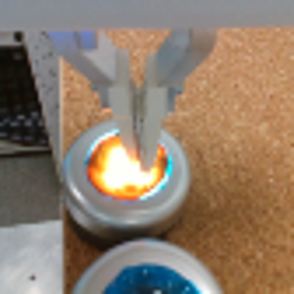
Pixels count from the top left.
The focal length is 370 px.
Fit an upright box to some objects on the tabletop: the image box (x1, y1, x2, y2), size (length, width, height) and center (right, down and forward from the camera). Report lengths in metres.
- round silver metal tin: [63, 122, 189, 242]; [0.064, 0.057, 0.038]; [-0.011, 0.024, 0.199] m

